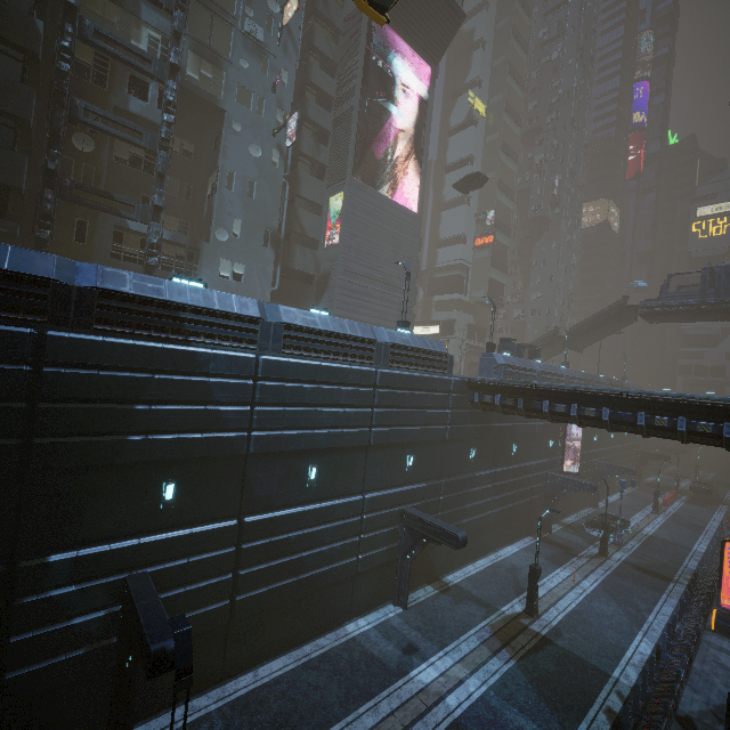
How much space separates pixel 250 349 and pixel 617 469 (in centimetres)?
3944

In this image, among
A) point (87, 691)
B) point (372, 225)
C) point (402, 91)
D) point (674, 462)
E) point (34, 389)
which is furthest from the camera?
point (674, 462)

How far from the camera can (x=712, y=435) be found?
46.9 ft

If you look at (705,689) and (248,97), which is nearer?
(705,689)

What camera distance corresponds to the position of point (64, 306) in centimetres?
1000

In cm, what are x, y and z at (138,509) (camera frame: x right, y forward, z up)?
(-696, 1122, -443)

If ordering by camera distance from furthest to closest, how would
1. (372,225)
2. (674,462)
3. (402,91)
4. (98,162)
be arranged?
(674,462) > (402,91) > (372,225) > (98,162)

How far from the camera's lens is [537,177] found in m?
64.8

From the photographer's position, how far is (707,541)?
32.1m

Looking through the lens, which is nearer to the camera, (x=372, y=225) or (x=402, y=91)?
(x=372, y=225)

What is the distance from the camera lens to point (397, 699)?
13.3 meters

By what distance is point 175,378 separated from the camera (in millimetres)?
11523

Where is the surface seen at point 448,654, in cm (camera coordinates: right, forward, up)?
(361, 1573, -1246)

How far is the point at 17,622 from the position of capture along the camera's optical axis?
9367 mm

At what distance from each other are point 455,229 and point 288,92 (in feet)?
113

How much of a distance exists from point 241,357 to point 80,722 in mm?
11485

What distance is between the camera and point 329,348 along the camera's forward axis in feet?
52.2

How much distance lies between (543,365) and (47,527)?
107ft

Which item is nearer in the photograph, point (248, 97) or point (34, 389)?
point (34, 389)

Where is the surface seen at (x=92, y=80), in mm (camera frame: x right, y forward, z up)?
(-14755, 19797, 15435)

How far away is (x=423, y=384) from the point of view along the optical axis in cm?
1958

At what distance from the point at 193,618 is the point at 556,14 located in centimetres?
10282

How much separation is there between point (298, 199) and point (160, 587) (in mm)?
28186
